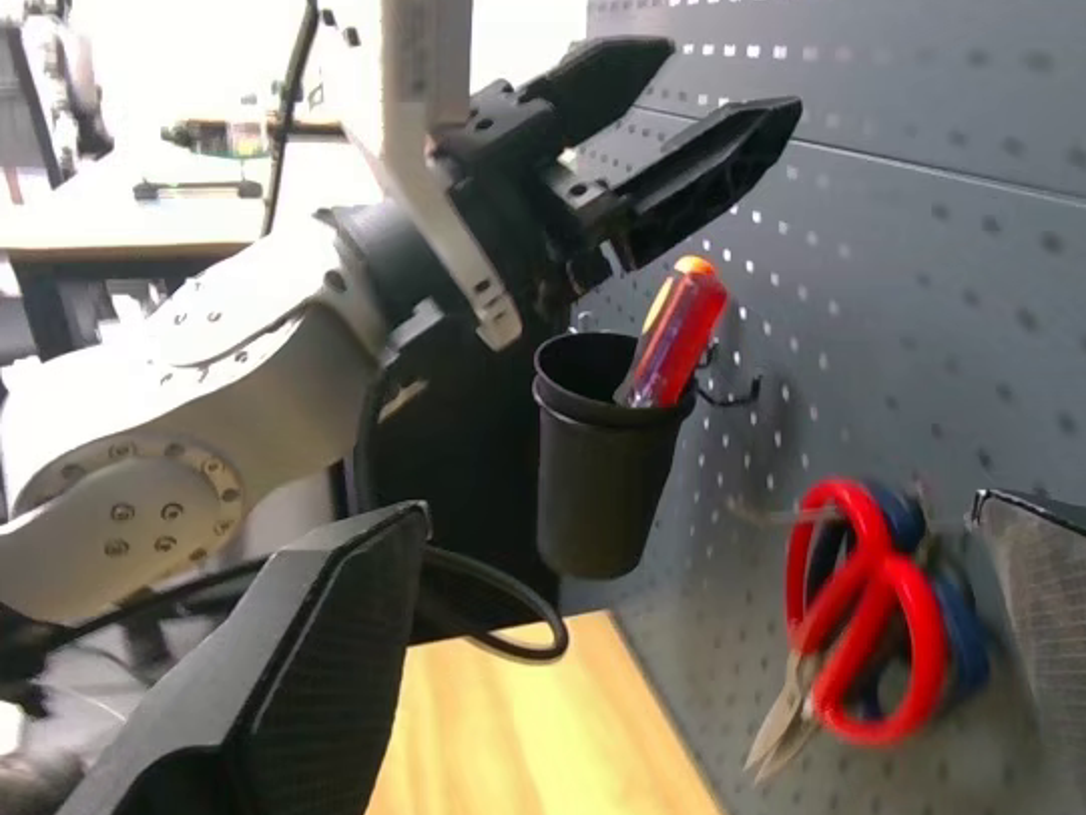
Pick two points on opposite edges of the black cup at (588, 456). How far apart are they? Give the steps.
Real size ≈ 7.2 cm
Opposite edges: (540, 456), (673, 456)
Size in pixels = 673 − 540 = 133 px
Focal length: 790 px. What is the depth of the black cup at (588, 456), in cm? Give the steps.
Distance from the camera = focal length × real size / size in pixels = 790 × 7.2 / 133 = 42.8 cm
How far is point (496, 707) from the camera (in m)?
0.556
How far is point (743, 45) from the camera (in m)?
0.381
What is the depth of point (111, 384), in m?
0.228
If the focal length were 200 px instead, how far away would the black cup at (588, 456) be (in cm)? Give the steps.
Distance from the camera = focal length × real size / size in pixels = 200 × 7.2 / 133 = 10.8 cm
